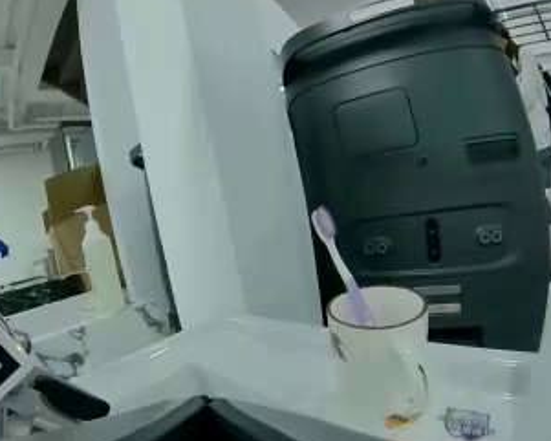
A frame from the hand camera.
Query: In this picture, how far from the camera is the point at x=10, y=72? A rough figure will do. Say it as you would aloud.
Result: one hundred sixty-two centimetres
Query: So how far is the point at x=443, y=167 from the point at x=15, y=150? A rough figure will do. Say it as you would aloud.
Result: four hundred twenty-four centimetres
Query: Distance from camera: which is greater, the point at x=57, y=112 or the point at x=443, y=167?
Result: the point at x=57, y=112
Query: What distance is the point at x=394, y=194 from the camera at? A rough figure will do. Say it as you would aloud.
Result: fifty-six centimetres
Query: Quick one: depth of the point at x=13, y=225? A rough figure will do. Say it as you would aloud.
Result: two hundred forty-seven centimetres
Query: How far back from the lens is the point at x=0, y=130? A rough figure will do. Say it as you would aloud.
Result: two hundred thirty-four centimetres
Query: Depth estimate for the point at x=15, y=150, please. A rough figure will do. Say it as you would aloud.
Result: two hundred sixty-two centimetres
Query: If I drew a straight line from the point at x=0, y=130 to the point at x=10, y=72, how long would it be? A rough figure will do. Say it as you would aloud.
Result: one hundred twenty-nine centimetres
